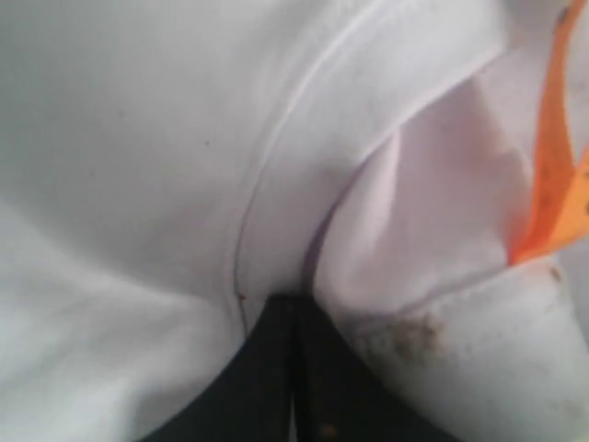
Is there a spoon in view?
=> No, there's no spoon.
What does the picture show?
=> A close-up of pale, stitched fabric with a dark gripper at the bottom and something bright orange at the right.
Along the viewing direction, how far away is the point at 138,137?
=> 0.106 m
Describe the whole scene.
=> Whitish fabric fills most of the view, with a curved seam and folds running through it. A dark gripper reaches in from the bottom, and a bright orange strip-like item is at the right edge. The fabric near the lower right has a brownish stain.
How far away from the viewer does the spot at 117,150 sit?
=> 0.106 m
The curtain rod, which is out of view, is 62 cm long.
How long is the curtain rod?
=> 62 cm
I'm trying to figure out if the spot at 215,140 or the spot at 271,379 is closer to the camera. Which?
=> the spot at 271,379
